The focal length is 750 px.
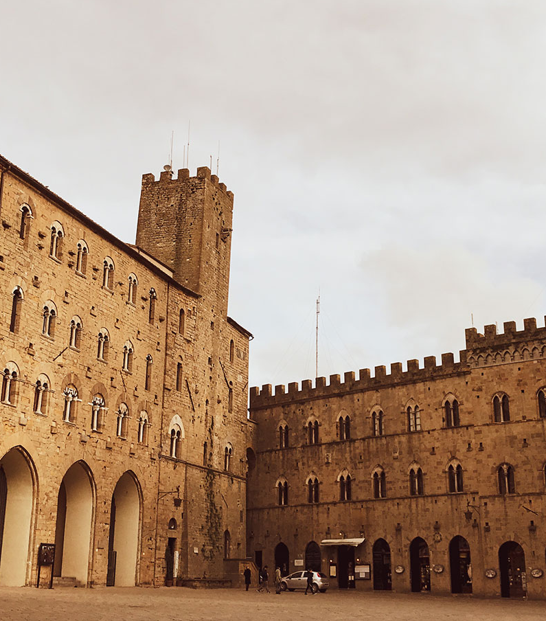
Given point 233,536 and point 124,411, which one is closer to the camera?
point 124,411

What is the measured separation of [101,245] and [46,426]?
8845mm

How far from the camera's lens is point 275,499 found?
44.6 meters

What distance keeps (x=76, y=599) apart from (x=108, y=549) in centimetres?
1180

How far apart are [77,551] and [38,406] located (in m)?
6.55

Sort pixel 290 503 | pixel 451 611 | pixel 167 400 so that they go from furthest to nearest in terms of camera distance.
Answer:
pixel 290 503
pixel 167 400
pixel 451 611

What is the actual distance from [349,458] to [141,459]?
1333 centimetres

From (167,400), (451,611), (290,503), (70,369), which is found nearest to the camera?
(451,611)

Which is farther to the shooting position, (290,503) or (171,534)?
(290,503)

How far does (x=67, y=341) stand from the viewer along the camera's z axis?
30.5 m

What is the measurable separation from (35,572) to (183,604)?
8.38 meters

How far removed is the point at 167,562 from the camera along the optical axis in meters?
35.2

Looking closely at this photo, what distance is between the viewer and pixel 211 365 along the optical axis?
4114cm

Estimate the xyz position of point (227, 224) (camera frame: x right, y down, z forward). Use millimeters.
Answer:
(-2674, -5095, 44830)

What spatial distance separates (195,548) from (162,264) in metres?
14.9

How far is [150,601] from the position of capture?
73.1 ft

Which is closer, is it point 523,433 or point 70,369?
point 70,369

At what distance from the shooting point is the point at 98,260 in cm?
3323

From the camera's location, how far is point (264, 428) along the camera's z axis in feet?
153

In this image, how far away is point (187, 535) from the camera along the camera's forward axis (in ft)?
120

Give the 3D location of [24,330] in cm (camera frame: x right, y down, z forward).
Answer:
(-921, 76, 2818)

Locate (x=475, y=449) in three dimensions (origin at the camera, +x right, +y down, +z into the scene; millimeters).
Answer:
(10350, 7102, 37986)

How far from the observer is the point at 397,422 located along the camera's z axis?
1627 inches
